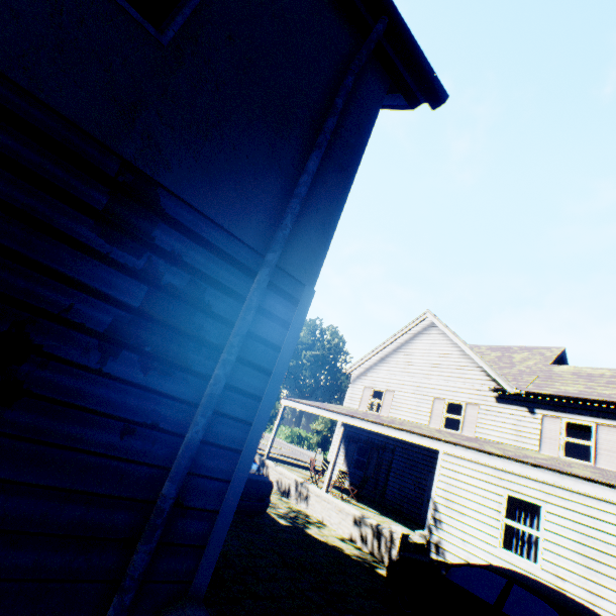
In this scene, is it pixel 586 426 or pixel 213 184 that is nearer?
pixel 213 184

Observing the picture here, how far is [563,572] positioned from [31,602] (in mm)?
10894

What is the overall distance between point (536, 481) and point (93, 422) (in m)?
11.2

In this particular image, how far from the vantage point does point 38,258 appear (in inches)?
77.1

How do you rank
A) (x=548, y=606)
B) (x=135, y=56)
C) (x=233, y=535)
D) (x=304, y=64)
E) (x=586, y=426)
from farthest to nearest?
1. (x=586, y=426)
2. (x=233, y=535)
3. (x=548, y=606)
4. (x=304, y=64)
5. (x=135, y=56)

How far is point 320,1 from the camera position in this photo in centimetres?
364

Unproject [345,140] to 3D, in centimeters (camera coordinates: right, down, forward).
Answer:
(43, -192, 374)

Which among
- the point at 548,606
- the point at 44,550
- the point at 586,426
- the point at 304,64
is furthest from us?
the point at 586,426

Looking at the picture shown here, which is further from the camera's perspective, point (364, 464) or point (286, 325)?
point (364, 464)

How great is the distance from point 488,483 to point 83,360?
11476mm

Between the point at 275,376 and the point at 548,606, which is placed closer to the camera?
the point at 275,376

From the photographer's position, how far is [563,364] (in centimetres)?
1884

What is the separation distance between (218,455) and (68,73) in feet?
9.41

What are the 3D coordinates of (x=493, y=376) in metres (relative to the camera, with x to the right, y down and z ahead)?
(8.93, 3.31, 15.56)

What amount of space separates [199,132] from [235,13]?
1.28 meters

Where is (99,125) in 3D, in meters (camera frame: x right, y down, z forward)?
(-1.42, -1.23, 2.21)

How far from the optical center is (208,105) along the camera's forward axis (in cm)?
272

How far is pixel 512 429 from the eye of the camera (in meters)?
14.3

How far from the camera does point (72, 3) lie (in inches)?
85.2

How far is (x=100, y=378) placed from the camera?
2.11m

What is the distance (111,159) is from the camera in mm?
2240

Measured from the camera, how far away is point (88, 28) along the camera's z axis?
7.25ft

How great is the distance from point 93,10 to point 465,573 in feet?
30.1
